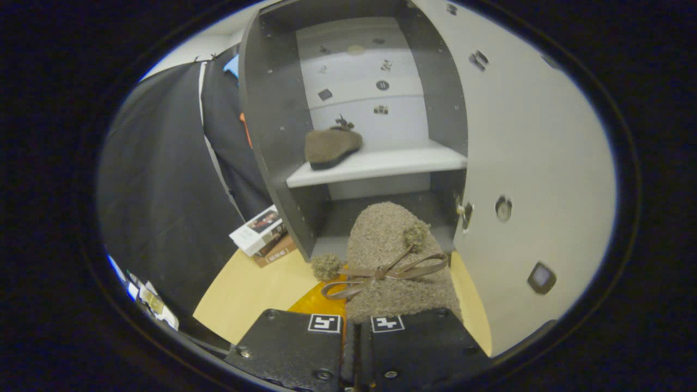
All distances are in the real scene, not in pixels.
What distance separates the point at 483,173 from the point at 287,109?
41.3cm

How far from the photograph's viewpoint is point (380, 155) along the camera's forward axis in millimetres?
385

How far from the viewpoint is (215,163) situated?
2.496ft

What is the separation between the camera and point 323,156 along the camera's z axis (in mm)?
312

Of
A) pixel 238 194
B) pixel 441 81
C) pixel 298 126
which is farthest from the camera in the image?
pixel 238 194

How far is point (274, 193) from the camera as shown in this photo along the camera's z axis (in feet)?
0.928

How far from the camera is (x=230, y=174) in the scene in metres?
0.809

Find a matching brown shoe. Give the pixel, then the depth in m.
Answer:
[332,146], 0.316 m

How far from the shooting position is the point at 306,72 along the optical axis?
1.290 feet

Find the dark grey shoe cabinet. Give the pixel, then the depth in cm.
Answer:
[272,136], 27.7 cm

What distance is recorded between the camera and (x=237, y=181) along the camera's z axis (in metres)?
0.822

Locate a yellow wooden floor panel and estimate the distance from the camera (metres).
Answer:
(245,288), 0.396 metres

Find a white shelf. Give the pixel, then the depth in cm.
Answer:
(381, 163), 32.1 cm

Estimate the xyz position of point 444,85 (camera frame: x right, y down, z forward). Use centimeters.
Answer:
(19.1, -27.0, 25.3)

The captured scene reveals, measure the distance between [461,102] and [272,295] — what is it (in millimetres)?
695

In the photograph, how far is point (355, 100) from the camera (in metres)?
0.443

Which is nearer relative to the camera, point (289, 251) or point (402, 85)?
point (402, 85)

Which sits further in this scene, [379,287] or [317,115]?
[317,115]

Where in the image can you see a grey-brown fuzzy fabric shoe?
(392, 252)

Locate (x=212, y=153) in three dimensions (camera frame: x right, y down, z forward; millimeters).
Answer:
(-815, -296, 731)

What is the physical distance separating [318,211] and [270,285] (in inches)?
12.34

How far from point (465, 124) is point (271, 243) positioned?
2.208 ft

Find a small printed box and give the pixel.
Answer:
(261, 231)
